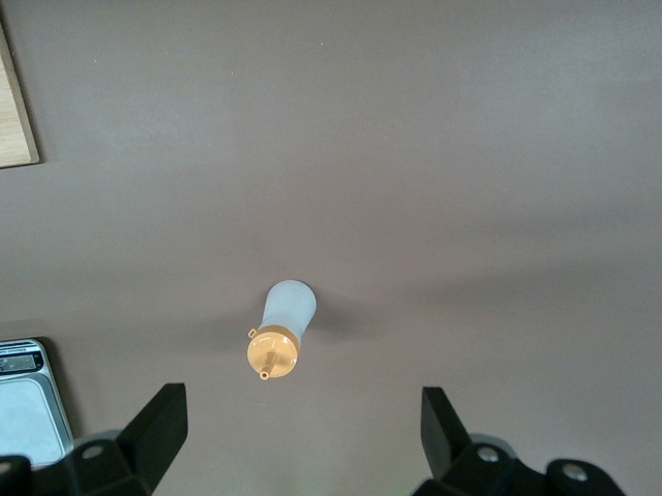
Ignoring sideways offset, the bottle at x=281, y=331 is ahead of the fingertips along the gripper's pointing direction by 25.7 cm.
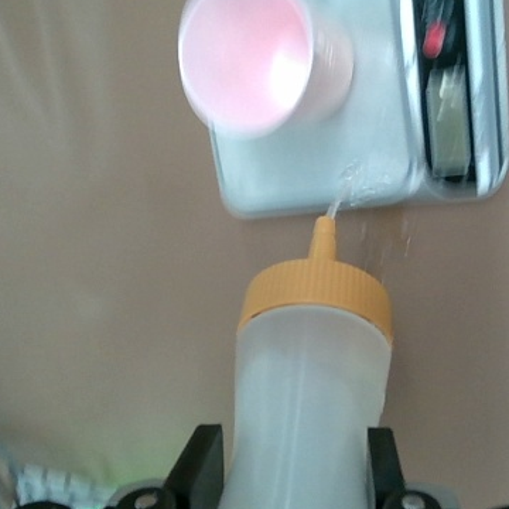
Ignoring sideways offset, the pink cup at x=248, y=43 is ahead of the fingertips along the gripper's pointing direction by 14.5 cm.
